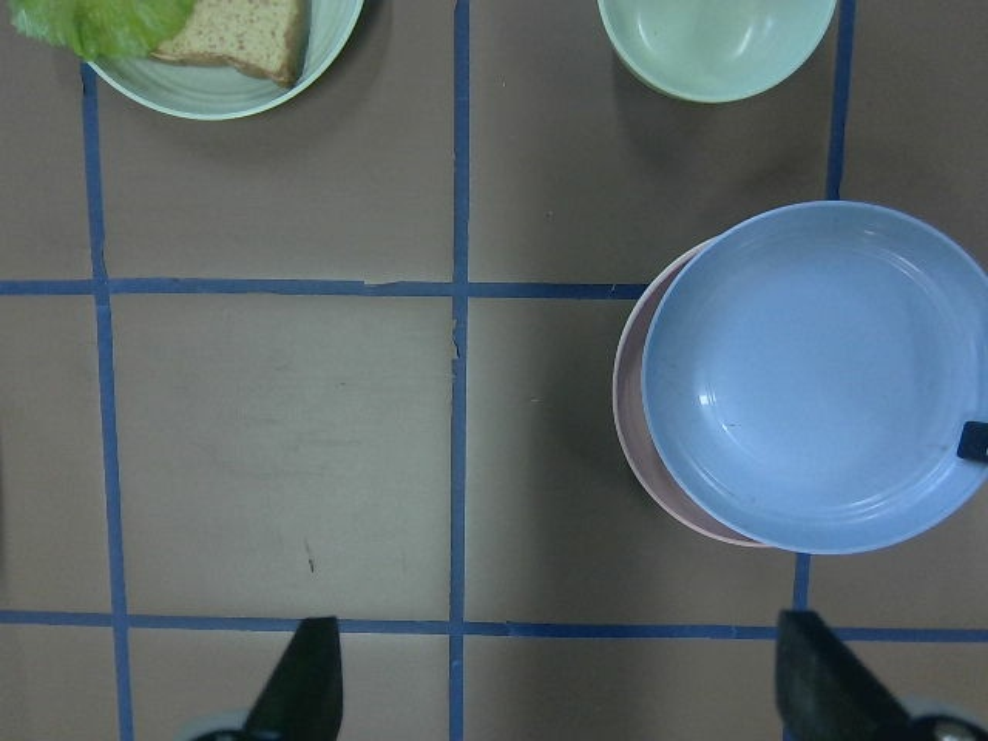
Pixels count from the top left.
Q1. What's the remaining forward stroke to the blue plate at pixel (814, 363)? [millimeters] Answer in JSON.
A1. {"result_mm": 271}

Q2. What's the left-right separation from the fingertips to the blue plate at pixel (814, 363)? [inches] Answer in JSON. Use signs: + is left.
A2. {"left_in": -6.8}

